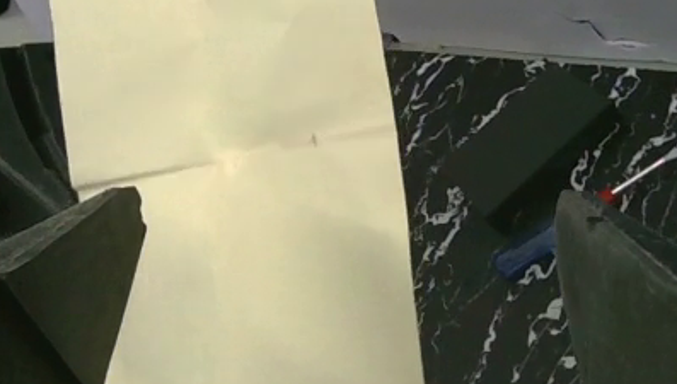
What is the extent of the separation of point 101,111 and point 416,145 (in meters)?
0.612

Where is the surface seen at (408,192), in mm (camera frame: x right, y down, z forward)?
(77, -1, 803)

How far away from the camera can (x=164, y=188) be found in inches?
9.19

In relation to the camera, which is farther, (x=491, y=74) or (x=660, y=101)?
(x=491, y=74)

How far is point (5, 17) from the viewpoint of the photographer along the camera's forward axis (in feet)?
1.052

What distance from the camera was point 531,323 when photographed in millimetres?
617

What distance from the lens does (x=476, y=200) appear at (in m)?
0.698

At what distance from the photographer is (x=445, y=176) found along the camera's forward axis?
0.780 meters

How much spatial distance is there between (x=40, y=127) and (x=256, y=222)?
133 mm

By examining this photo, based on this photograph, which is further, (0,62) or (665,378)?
(0,62)

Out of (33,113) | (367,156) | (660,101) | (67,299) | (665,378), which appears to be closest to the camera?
(665,378)

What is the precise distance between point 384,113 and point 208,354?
9.3 centimetres

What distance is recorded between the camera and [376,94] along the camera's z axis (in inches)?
7.20

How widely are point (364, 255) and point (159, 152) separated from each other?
0.082m

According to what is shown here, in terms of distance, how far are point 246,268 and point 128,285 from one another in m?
0.068

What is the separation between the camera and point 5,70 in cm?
30.1

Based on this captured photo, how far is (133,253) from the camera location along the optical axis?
0.490 feet

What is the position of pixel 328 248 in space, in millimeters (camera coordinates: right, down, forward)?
(-2, 14, 195)

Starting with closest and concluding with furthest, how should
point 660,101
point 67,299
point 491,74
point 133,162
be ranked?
point 67,299, point 133,162, point 660,101, point 491,74

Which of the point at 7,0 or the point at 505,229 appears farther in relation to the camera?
the point at 505,229

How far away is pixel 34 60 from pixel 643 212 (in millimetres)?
487

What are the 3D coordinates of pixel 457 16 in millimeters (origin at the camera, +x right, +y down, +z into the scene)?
(144, -211, 868)

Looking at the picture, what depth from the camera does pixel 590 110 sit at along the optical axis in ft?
2.189
